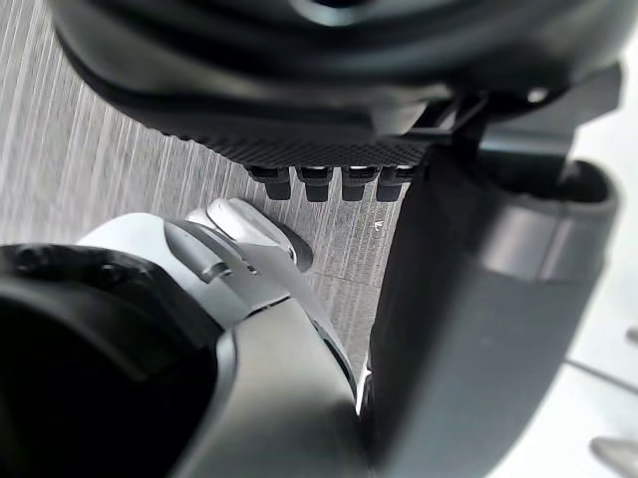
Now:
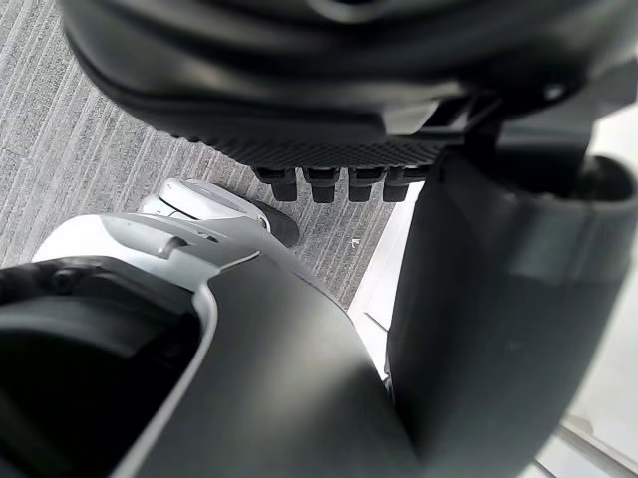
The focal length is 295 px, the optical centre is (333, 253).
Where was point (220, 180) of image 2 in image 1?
[239, 193]
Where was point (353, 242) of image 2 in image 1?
[376, 225]
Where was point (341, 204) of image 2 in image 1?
hidden
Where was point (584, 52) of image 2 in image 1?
on the gripper
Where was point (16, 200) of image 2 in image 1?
hidden
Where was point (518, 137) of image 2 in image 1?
moved
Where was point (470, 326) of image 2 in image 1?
on the gripper
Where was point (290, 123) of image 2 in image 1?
on the gripper
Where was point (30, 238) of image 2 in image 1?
hidden
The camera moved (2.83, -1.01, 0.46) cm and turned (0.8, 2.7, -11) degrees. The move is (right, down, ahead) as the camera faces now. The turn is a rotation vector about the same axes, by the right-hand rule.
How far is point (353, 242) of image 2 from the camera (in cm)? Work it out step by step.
Same point in image 1: (376, 225)
Lens distortion: small
Without the rotation = (376, 225) rotated by (-0.8, -2.7, 11) degrees = (366, 237)
Disparity in x = 366 - 353 = 13 px
Pixels from centre = 366 - 333 = 33 px
Depth = (focal length · move right - pixels from centre · move ahead) / disparity = (295 · 2.83 - 33 · 0.46) / 13 = (834.85 - 15.18) / 13 = 819.67 / 13 = 63.1 cm
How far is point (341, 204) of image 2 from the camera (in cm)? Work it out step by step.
Same point in image 1: hidden, so can't triangulate
Depth ≈ 61.1 cm
